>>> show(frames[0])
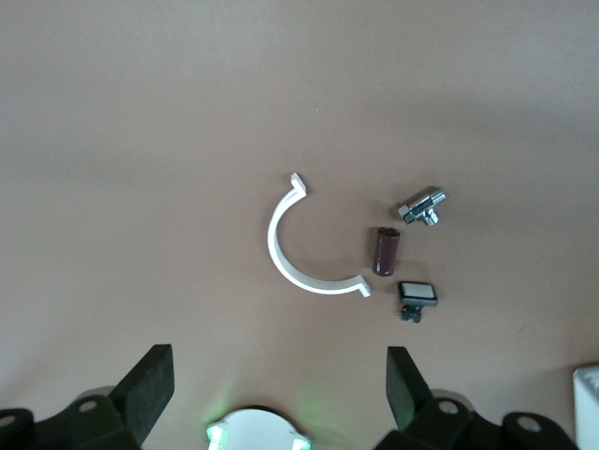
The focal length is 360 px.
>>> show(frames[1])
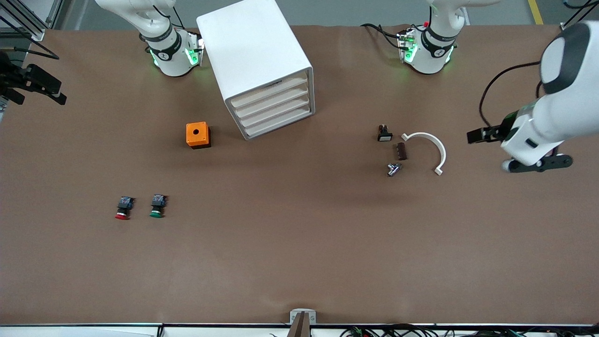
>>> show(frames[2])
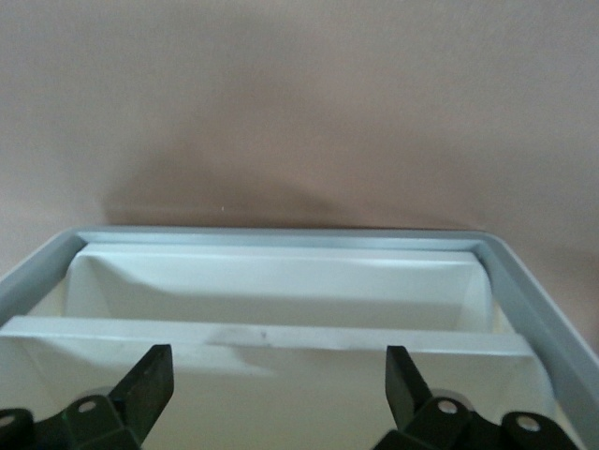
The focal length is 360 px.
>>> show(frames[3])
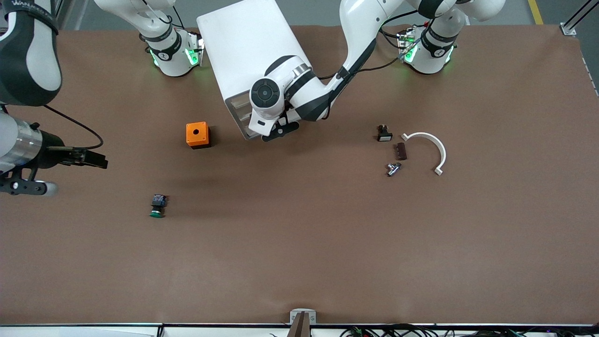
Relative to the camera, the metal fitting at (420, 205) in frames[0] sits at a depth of 45.3 cm.
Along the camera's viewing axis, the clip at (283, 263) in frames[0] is 50.9 cm out.
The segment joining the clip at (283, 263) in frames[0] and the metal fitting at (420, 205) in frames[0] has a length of 19.8 cm.
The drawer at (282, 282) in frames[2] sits 22.7 cm from the camera.
